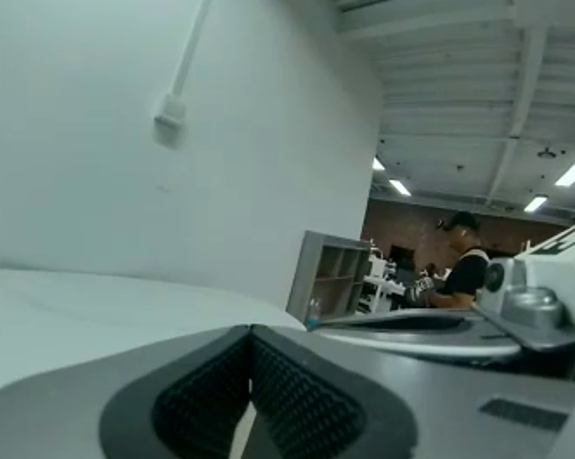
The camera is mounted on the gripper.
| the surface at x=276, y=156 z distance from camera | 131.9 cm |
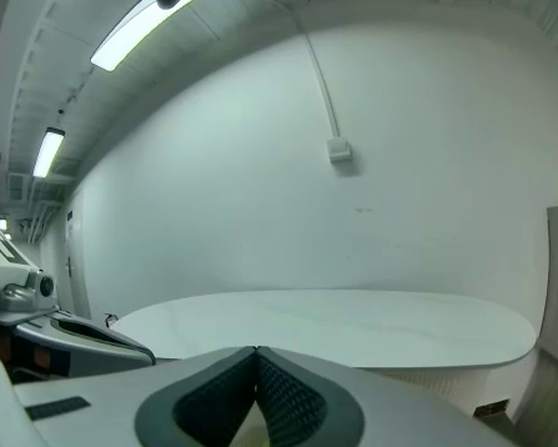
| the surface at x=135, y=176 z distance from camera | 134.6 cm |
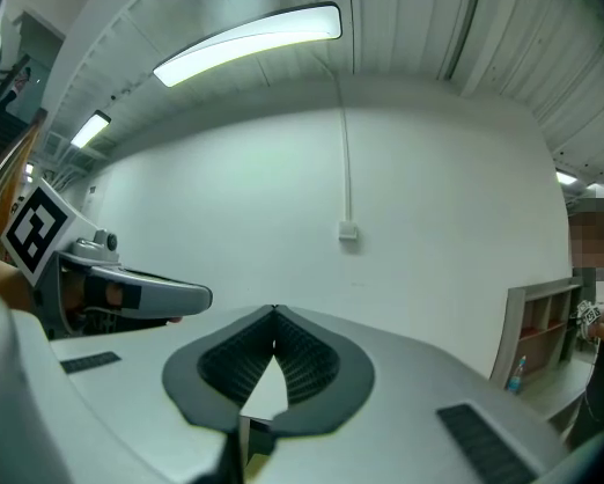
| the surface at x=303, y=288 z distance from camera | 94.1 cm |
